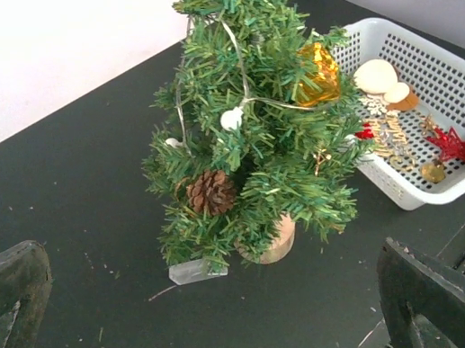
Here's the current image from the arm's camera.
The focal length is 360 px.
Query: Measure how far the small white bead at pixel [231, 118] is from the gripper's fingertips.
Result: roughly 0.168 m
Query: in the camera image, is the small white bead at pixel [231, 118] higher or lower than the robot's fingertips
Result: higher
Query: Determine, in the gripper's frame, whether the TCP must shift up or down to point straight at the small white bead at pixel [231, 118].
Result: down
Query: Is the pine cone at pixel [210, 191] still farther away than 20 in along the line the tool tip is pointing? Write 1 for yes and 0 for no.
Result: 0
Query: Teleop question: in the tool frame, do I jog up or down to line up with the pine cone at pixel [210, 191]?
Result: down
